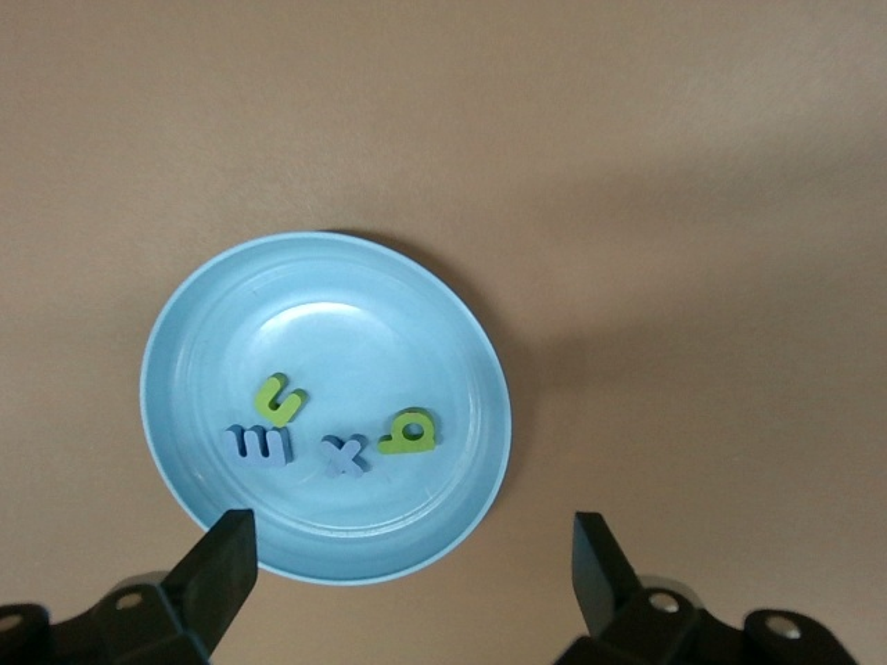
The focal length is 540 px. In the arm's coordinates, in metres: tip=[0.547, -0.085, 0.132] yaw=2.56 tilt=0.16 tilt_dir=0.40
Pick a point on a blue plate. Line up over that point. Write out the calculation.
Blue plate: pixel (458, 360)
Where the gripper would land: (449, 399)
Gap right in the image ~ 0.005 m
Gap up in the image ~ 0.023 m
Image right, in the arm's axes = (cos(yaw), sin(yaw)) = (cos(2.56), sin(2.56)) = (-0.836, 0.549)
Image up, in the arm's axes = (-sin(yaw), cos(yaw)) = (-0.549, -0.836)
Move = gap right * image right + gap up * image up = 0.005 * (-0.836, 0.549) + 0.023 * (-0.549, -0.836) = (-0.017, -0.016) m
New position = tip + move = (0.547, -0.085) + (-0.017, -0.016) = (0.530, -0.101) m
Length of the move = sqrt((-0.017)**2 + (-0.016)**2) = 0.023 m
Already lined up (within 0.02 m)? 0.023 >= 0.02, so no
